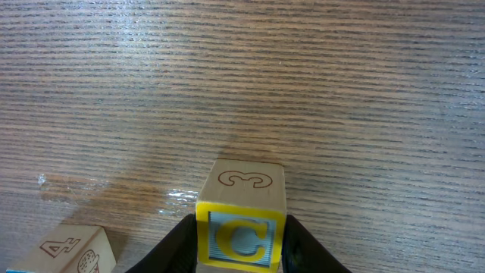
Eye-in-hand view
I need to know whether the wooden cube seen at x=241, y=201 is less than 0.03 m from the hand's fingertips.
yep

